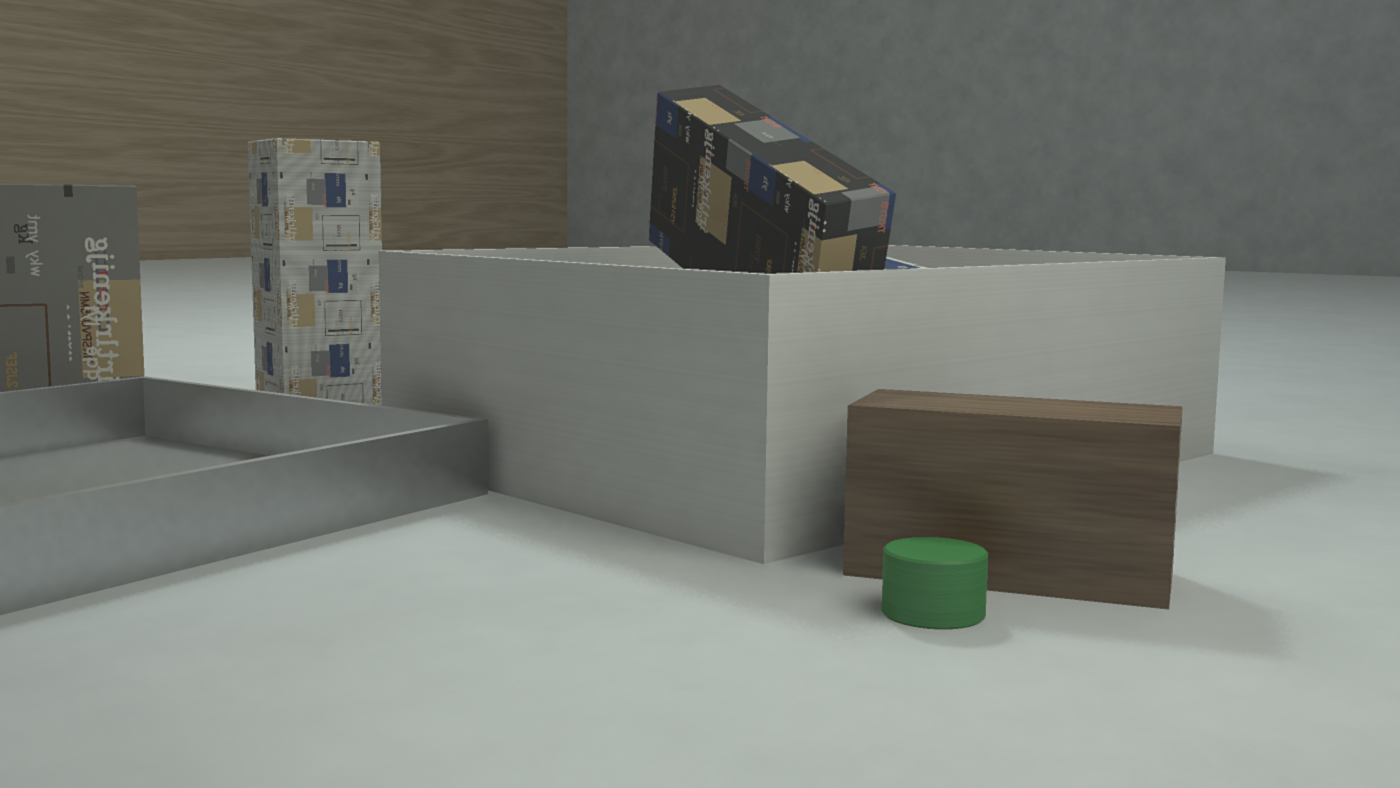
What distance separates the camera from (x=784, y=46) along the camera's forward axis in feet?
13.362

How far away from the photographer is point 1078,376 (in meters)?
0.731

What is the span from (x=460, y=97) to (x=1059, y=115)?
5.700 feet

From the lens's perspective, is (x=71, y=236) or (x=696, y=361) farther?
(x=71, y=236)

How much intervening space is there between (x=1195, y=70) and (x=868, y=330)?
3.160 meters

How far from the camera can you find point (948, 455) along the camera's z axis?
0.538m

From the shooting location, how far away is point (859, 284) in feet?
1.962

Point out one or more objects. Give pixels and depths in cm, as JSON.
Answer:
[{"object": "box", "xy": [316, 267], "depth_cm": 93.4}]

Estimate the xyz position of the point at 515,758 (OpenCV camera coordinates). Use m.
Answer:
(-0.049, 0.098, 0.371)

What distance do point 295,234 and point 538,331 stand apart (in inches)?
12.80

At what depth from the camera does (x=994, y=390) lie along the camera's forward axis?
2.225 feet

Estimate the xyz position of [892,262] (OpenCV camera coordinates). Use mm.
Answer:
(109, -74, 782)

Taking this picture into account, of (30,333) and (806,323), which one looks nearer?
(806,323)

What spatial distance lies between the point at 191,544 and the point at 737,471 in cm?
22.4

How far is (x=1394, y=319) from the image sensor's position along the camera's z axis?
1.939 meters

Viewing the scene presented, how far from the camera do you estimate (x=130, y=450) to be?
799 mm

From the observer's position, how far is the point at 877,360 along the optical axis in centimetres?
61.2
